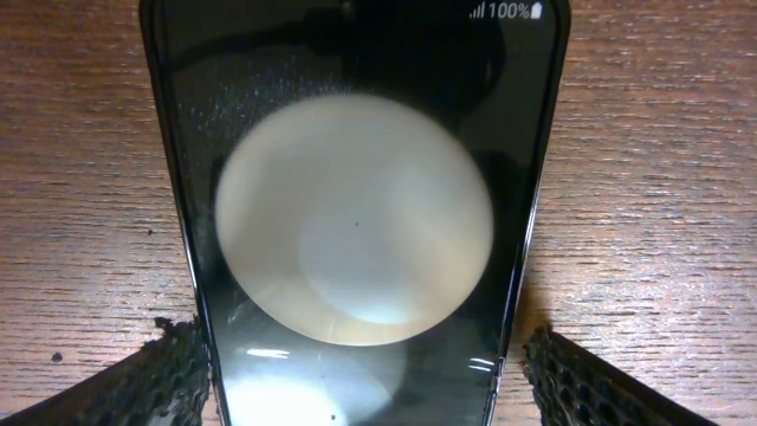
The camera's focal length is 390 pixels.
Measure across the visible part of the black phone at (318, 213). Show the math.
Real span ≈ 7.8 cm
Edge pixels: (179, 213), (534, 213)
Span in pixels = 534 - 179 = 355 px
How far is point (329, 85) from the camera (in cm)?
7.1
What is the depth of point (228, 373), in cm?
9.8
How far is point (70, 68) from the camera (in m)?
0.076
